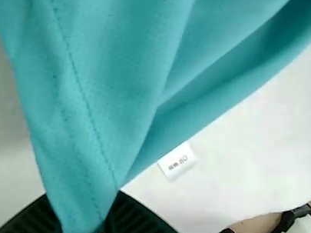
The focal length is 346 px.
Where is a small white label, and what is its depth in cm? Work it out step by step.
Pixel: (178, 161)
Edge pixels: (163, 172), (193, 151)
Apparent size = sqrt((193 - 163)^2 + (172 - 151)^2) = 37 px
True size ≈ 1.9 cm
Depth = focal length * true size / apparent size = 346 * 1.9 / 37 = 17.8 cm
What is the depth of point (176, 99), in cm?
13.4
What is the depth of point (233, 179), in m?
0.20
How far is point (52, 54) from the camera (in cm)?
9.8
